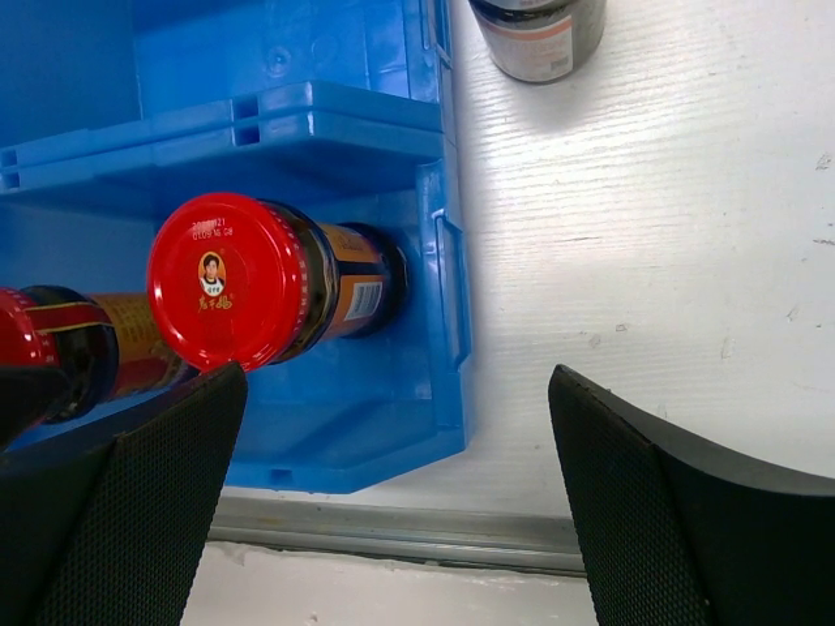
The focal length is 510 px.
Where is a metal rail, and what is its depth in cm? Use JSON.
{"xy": [392, 532], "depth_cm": 32.1}
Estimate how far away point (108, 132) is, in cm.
22.3
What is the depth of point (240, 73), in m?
0.32
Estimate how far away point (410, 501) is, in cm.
31.6
